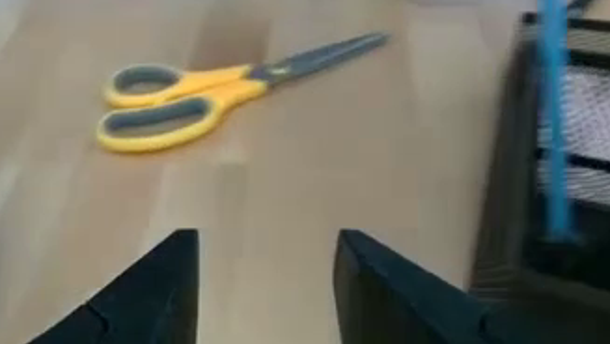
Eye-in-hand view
How far off is the scissors seen at column 219, row 100 from the blue pen seen at column 545, row 23? Give it in centimeters. Round it. Don't use digits. Answer: Nineteen centimetres
Is the scissors seen at column 219, row 100 nearer to the camera than the blue pen seen at column 545, row 23, or the other way round? Answer: The blue pen
What's the range from the camera to the point at column 493, row 180? Give it in centimeters. Round it. Don't use digits. Answer: Thirty-one centimetres
